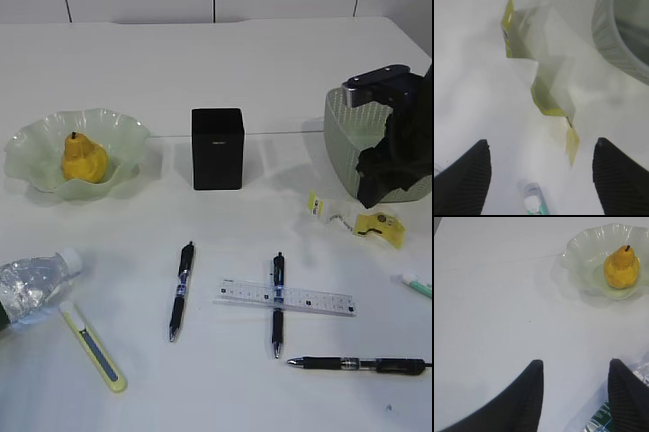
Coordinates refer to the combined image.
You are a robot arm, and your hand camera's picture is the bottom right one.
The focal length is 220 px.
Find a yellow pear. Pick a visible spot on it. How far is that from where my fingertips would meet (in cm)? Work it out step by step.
Where the fingertips would meet: at (575, 375), depth ≈ 12.0 cm
Yellow pear: at (622, 267), depth ≈ 39.8 cm
Forward = object depth - fingertip depth = 39.8 - 12.0 = 27.8 cm
Right of the fingertips ≈ 8.9 cm
Down from the fingertips ≈ -12.2 cm
Distance = sqrt(forward^2 + right^2 + down^2) = sqrt(27.8^2 + 8.9^2 + (-12.2)^2) = 31.6 cm
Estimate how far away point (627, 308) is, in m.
0.41
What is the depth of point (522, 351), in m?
0.38
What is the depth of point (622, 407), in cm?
9.3
